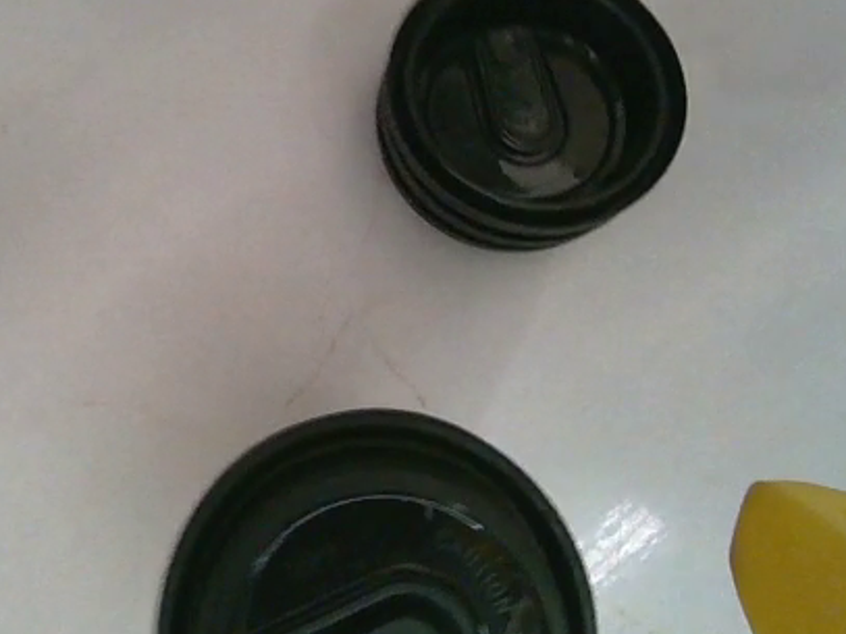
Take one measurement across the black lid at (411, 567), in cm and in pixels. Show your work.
Physical size ≈ 8.3 cm
Opposite edges: (171, 567), (580, 567)
Apparent size = 580 - 171 = 409 px
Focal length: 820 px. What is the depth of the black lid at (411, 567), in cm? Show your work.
Depth = focal length × physical size / apparent size = 820 × 8.3 / 409 = 16.6 cm
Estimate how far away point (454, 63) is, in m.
0.26
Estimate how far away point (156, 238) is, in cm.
26.9
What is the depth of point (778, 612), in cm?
8.6
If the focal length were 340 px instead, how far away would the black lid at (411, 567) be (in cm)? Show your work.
Depth = focal length × physical size / apparent size = 340 × 8.3 / 409 = 6.9 cm
